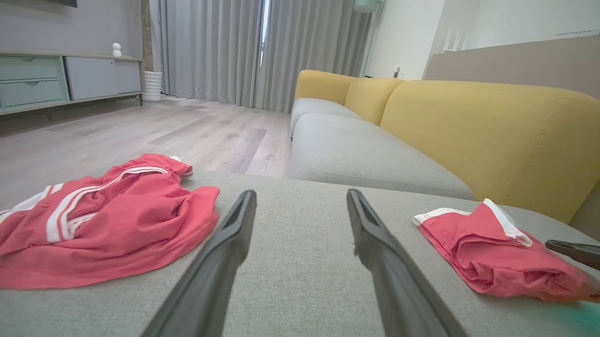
Given the yellow backrest seen at [492, 135] and the wooden floor seen at [164, 135], return the one farther from the camera.
Answer: The wooden floor.
Is point [514, 156] more remote from the camera than point [214, 142]? Yes or no?
Answer: No.
distance from the yellow backrest seen at [492, 135] to the wooden floor seen at [164, 135]? Don't use digits.
Answer: Seven feet.
